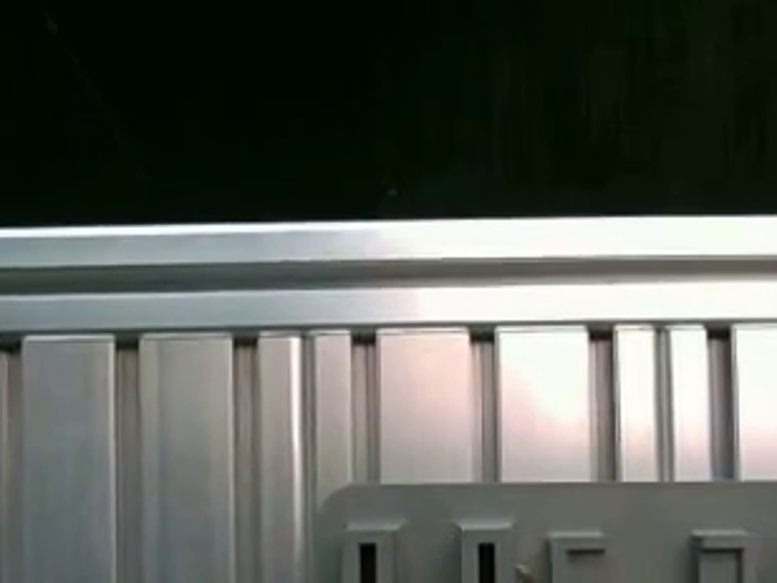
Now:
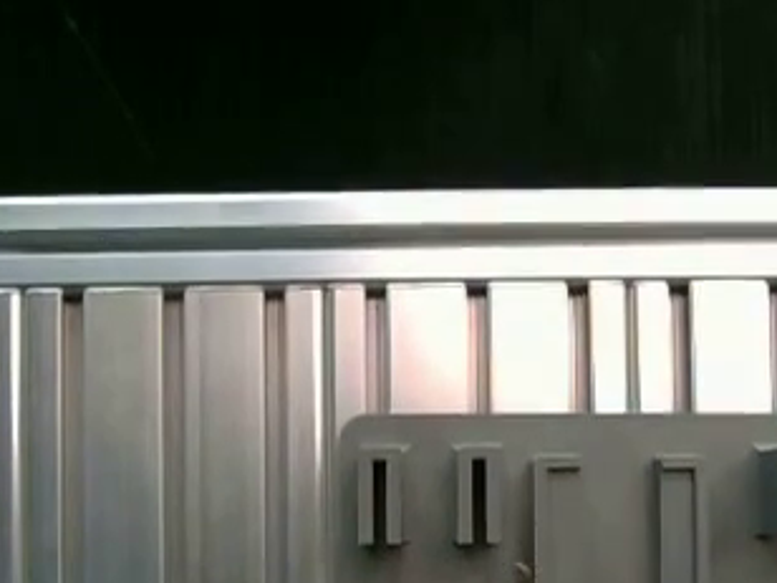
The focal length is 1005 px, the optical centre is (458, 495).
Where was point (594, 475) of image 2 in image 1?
[621, 557]
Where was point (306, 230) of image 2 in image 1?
[283, 268]
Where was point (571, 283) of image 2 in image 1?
[592, 328]
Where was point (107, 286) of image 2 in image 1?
[49, 334]
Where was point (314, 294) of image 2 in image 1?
[291, 342]
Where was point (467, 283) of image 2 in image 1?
[471, 329]
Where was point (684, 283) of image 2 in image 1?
[725, 327]
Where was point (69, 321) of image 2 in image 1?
[6, 375]
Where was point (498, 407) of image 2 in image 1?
[507, 476]
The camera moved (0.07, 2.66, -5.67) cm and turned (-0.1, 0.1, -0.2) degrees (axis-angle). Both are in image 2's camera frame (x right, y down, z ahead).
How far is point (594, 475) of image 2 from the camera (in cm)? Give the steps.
Match in image 1: (621, 557)
Lens distortion: small
With the camera's turn undone = (621, 557) rotated by (0.1, -0.1, 0.2) degrees = (619, 556)
Disparity in y = 556 - 475 = 81 px
Pixels from centre = 556 - 495 = 61 px
Depth = (focal length * move down - pixels from centre * move ahead) / disparity = (1005 * 2.66 - 61 * (-5.67)) / 81 = (2673.3 - (-345.87)) / 81 = 3019.17 / 81 = 37.3 cm
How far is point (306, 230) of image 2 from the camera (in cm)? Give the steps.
Match in image 1: (283, 268)
Lens distortion: small
With the camera's turn undone = (283, 268) rotated by (0.1, -0.1, 0.2) degrees = (282, 265)
Disparity in y = 265 - 230 = 35 px
Pixels from centre = 265 - 495 = -230 px
Depth = (focal length * move down - pixels from centre * move ahead) / disparity = (1005 * 2.66 - (-230) * (-5.67)) / 35 = (2673.3 - 1304.1) / 35 = 1369.2 / 35 = 39.1 cm
